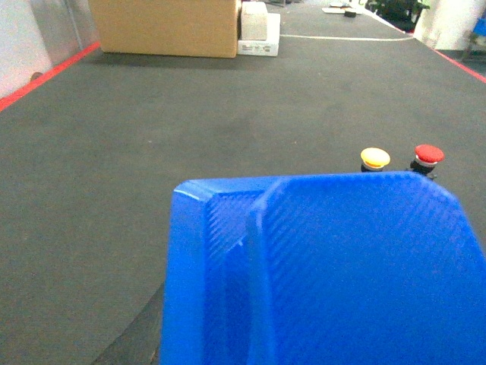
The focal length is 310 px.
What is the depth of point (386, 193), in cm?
7.2
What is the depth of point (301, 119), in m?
0.696
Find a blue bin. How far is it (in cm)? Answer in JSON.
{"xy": [329, 269], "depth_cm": 6.2}
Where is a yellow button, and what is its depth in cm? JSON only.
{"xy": [375, 157], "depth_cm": 42.5}
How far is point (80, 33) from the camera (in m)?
1.072
